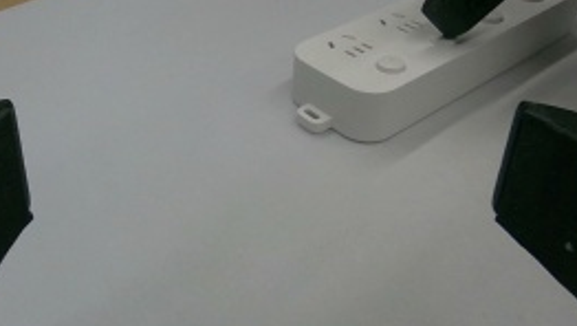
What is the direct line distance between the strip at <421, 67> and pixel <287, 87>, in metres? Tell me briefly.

Measured point to point, the strip at <421, 67> and pixel <287, 87> are 0.084 metres apart.

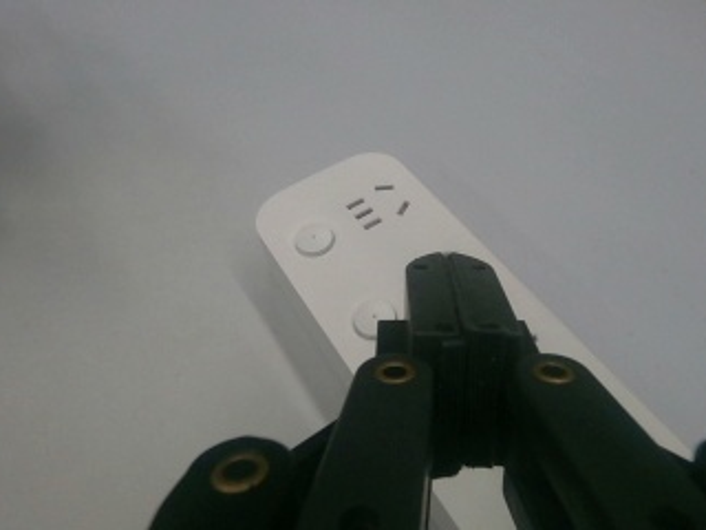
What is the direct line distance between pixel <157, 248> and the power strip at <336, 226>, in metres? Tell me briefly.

Measured point to point, pixel <157, 248> and the power strip at <336, 226> are 0.095 metres apart.

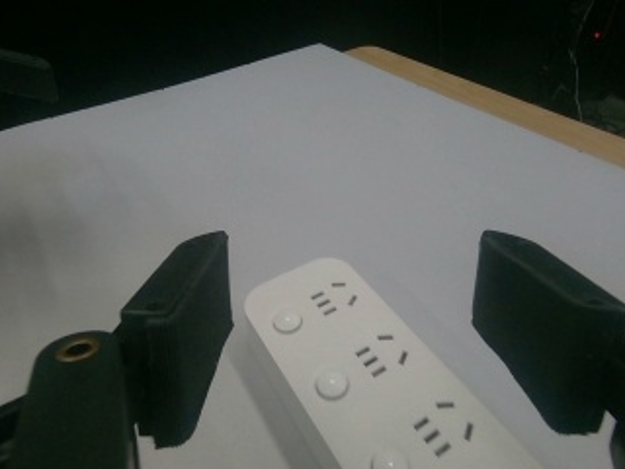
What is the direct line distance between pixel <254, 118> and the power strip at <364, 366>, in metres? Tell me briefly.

Measured point to point, pixel <254, 118> and the power strip at <364, 366> are 0.334 metres apart.

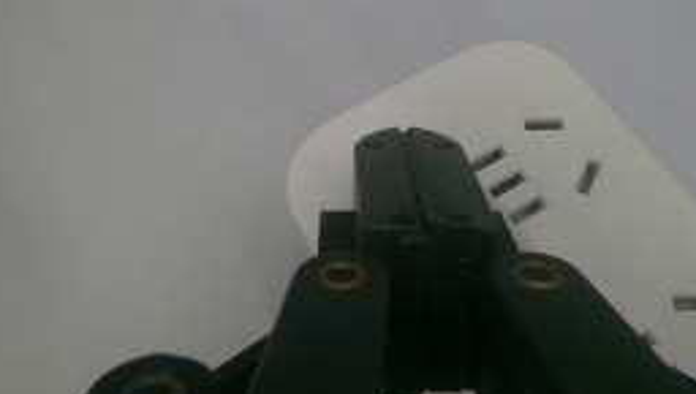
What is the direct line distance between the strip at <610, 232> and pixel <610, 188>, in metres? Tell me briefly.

Measured point to point, the strip at <610, 232> and pixel <610, 188> are 0.009 metres apart.

